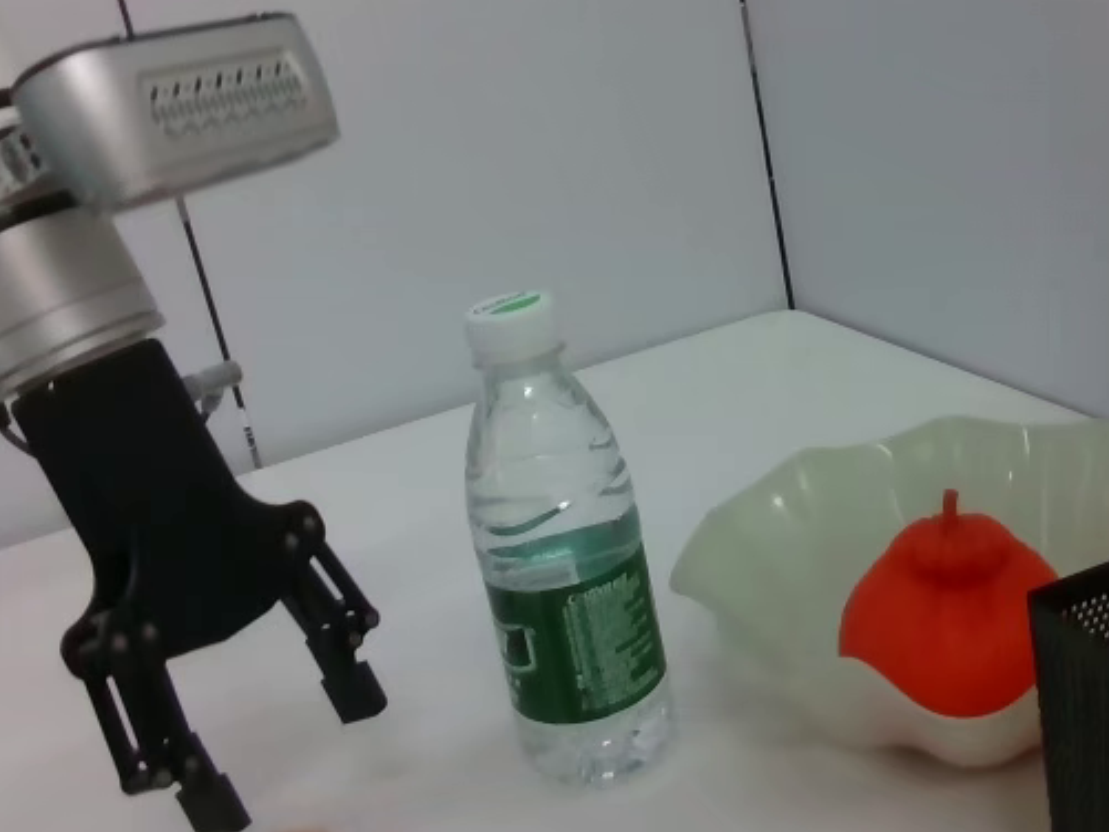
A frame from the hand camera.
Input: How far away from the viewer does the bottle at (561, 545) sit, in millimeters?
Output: 463
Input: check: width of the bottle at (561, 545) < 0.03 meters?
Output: No.
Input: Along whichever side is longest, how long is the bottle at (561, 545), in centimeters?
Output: 18.0
